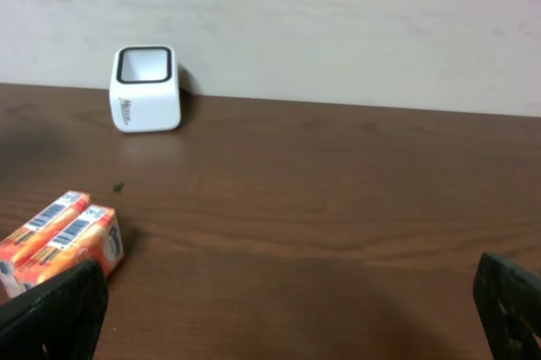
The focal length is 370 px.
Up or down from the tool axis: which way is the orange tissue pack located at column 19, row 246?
You'd move down.
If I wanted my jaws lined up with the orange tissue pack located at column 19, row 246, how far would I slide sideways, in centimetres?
Estimate: 18.1 centimetres left.
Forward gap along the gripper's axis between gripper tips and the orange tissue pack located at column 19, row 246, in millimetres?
Around 126 millimetres forward.
